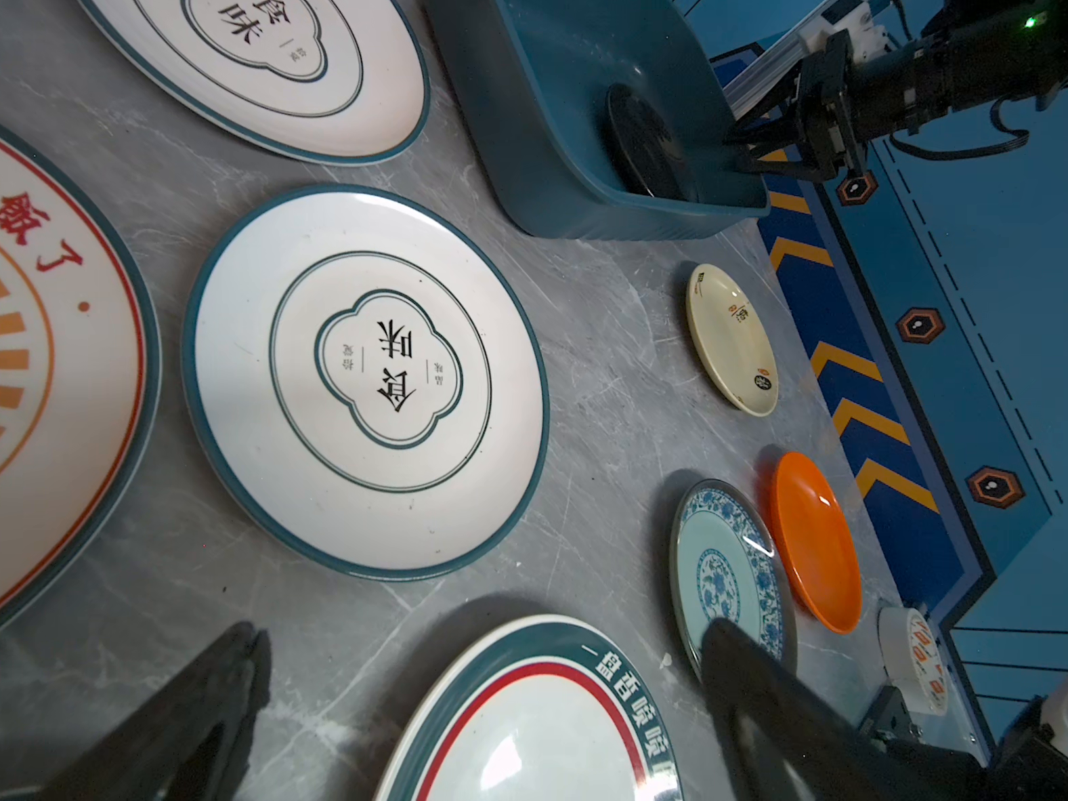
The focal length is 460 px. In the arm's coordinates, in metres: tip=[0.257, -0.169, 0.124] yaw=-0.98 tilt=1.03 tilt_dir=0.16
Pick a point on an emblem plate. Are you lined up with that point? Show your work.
Emblem plate: at (370, 381)
Where the gripper would land, going straight down: (310, 632)
Error right in the image: about 0.011 m
Error up in the image: about 0.103 m
Image right, in the arm's axes = (cos(yaw), sin(yaw)) = (cos(-0.98), sin(-0.98)) = (0.557, -0.830)
Image up, in the arm's axes = (-sin(yaw), cos(yaw)) = (0.830, 0.557)
Move = error right * image right + error up * image up = 0.011 * (0.557, -0.830) + 0.103 * (0.830, 0.557) = (0.092, 0.048) m
New position = tip + move = (0.257, -0.169) + (0.092, 0.048) = (0.349, -0.121) m
Distance to move = sqrt(0.092^2 + 0.048^2) = 0.104 m
Lined up (within 0.02 m)? 0.104 >= 0.02, so no
